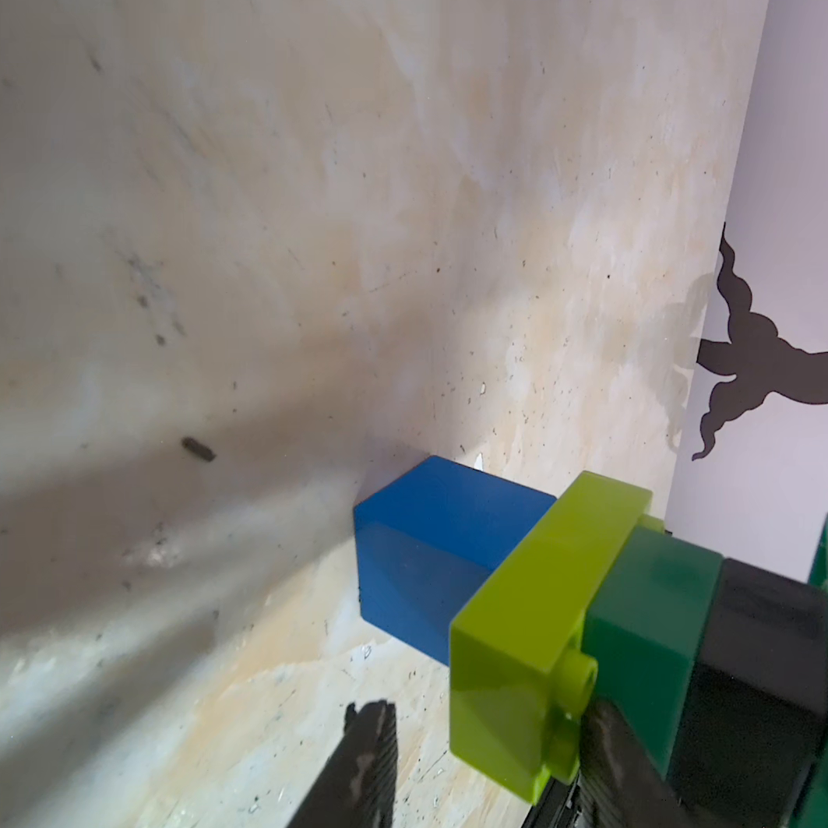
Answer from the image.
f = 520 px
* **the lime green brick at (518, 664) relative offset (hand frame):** right 1 centimeter, then up 2 centimeters, then back 0 centimeters
